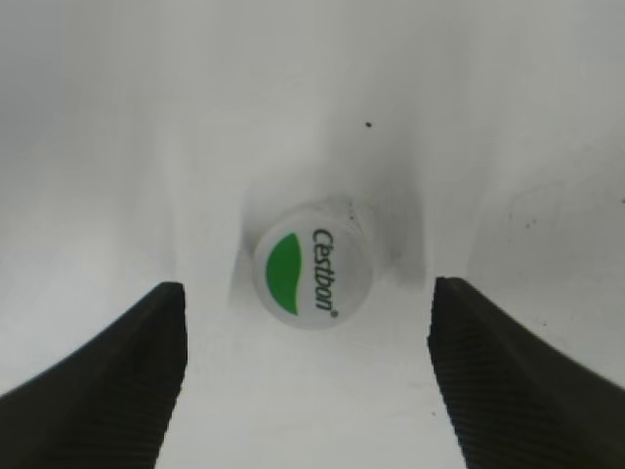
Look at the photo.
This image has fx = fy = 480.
<question>Move the jaws to point at the white cap at (313,266): how far each way in m? Positive means left and up.</question>
<answer>(-0.001, 0.018)</answer>
